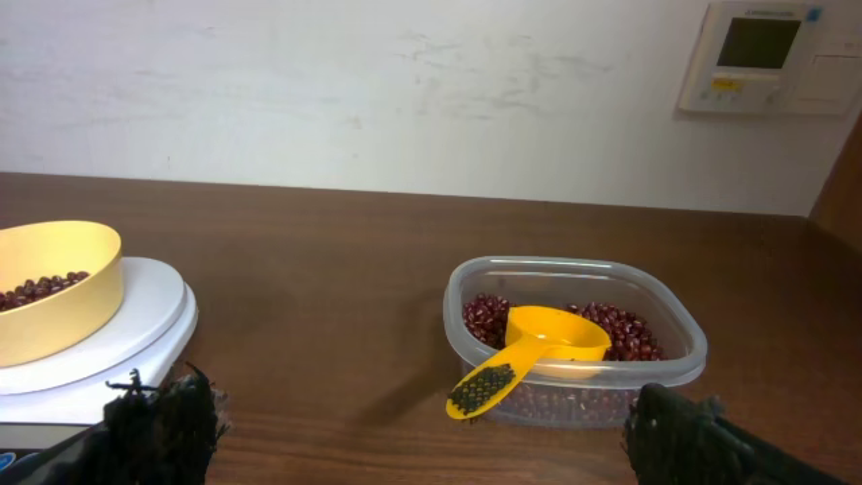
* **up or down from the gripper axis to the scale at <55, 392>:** down
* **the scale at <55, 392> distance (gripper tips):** 30 centimetres
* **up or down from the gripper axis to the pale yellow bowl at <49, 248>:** down
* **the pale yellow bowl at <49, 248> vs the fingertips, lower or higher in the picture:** higher
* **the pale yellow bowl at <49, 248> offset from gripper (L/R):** 29 centimetres to the left
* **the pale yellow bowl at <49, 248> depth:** 33 centimetres
